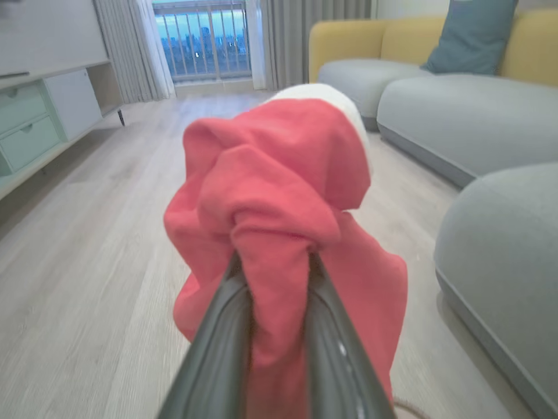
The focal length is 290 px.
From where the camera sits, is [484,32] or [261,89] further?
[261,89]

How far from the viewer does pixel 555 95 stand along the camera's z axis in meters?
0.97

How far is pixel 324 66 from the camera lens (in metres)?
2.61

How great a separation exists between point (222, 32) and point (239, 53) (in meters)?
0.29

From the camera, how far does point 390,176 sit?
1.29 m

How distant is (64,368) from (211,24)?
142.14 inches

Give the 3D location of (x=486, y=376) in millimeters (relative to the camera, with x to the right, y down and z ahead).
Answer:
(411, 333, 546)

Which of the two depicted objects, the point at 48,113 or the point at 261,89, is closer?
the point at 48,113

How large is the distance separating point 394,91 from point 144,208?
1372mm

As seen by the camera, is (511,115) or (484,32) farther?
(484,32)

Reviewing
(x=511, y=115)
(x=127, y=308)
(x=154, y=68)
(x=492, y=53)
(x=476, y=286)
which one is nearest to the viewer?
(x=476, y=286)

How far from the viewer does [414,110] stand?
4.385ft

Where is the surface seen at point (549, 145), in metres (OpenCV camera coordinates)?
(0.769, -0.182, 0.757)

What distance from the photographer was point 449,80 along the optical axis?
1353mm

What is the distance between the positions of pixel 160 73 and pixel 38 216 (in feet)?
8.08

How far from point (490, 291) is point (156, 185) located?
4.293ft

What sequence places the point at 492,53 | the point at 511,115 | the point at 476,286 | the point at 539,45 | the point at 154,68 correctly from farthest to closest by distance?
the point at 154,68 → the point at 492,53 → the point at 539,45 → the point at 511,115 → the point at 476,286

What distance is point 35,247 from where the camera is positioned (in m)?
0.99

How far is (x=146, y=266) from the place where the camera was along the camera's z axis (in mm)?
881

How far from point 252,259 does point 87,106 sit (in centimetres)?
201.2

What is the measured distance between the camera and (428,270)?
2.616 ft

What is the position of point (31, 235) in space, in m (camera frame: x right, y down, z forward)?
(-0.921, 0.099, 1.045)

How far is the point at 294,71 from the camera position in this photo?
3.49 metres
